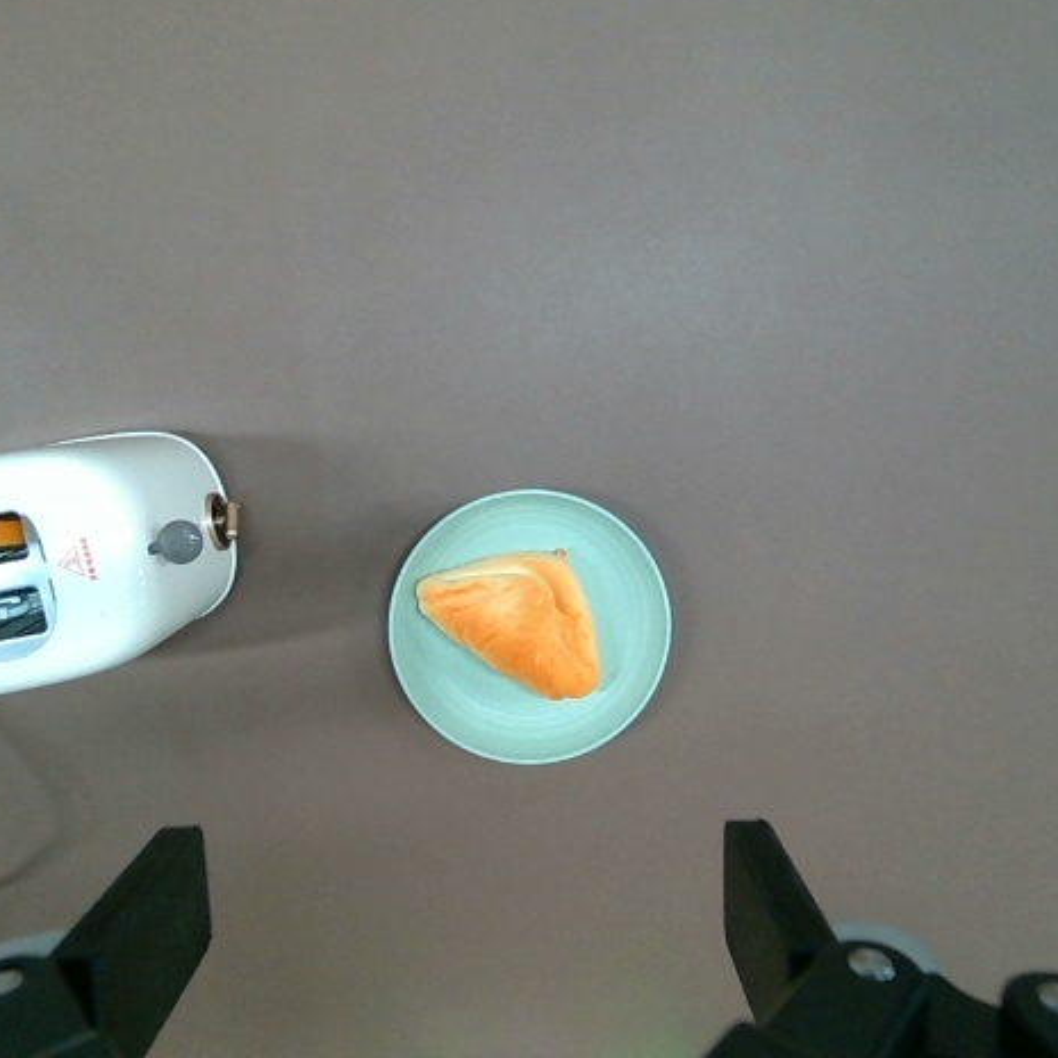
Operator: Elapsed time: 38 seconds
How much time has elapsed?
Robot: 38 seconds have elapsed.
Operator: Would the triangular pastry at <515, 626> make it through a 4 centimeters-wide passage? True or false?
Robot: False
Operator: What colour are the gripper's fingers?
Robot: Black
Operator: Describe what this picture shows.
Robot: A golden-brown piece of bread sits on a pale green plate on a grey-brown surface, with a white toaster to the left and two black gripper fingers at the bottom.
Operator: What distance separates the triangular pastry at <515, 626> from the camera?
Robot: 59.9 centimeters
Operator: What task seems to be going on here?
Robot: Handling bread near a toaster
